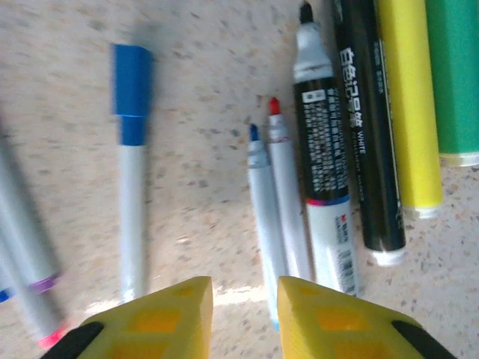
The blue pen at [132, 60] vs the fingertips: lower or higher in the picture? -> Higher.
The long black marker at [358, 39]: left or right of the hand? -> Right.
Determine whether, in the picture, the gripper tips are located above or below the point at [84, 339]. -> Above.
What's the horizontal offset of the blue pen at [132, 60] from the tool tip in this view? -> Left: 0.039 meters.
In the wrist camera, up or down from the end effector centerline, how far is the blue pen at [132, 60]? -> Up: 0.066 meters.
